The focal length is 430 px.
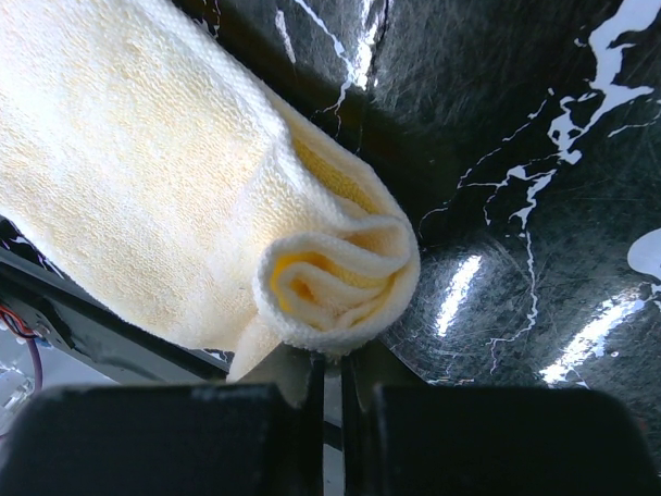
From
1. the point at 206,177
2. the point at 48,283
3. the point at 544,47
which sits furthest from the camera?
the point at 48,283

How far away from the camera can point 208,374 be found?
0.290m

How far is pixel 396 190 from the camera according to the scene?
113 millimetres

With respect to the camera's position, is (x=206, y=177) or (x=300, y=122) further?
(x=206, y=177)

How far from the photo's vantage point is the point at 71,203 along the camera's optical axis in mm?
156

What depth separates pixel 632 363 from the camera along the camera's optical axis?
116 mm

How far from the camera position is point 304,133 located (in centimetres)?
10.2

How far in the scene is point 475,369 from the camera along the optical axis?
150 millimetres

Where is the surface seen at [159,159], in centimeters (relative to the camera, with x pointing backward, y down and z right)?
(-12.7, -2.6, -5.1)

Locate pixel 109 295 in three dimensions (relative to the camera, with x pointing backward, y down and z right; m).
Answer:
(-0.175, 0.019, -0.091)

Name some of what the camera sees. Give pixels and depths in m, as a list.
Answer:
- small roll (340,274): 0.106 m

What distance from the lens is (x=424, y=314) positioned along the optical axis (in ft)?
0.466

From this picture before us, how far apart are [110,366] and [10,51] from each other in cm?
32.4

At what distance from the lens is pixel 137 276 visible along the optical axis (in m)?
0.169

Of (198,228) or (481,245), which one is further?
(198,228)

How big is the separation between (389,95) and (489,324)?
77 mm

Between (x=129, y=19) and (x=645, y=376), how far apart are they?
16.4 cm

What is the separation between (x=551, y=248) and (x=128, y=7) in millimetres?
115
